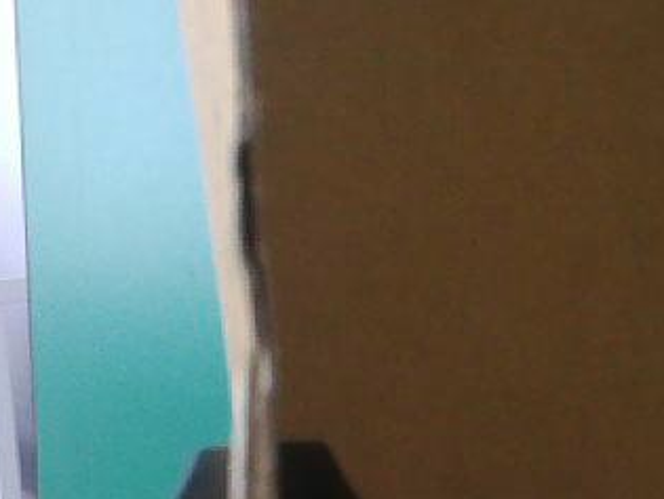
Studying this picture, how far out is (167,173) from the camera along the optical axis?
460mm

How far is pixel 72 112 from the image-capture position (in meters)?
0.508

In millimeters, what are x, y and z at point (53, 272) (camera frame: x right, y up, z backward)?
(-143, -12, -528)

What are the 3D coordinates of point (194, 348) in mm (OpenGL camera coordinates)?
(-60, -44, -455)

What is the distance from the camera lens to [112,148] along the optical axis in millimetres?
487

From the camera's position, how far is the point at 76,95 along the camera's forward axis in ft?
1.655

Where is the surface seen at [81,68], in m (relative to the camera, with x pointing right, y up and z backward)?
(-0.123, 0.089, -0.502)

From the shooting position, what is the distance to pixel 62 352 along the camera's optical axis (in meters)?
0.528

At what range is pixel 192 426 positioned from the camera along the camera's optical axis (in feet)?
1.502

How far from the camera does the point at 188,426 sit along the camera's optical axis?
0.460 metres

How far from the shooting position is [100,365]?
50.6cm

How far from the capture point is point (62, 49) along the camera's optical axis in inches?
20.12
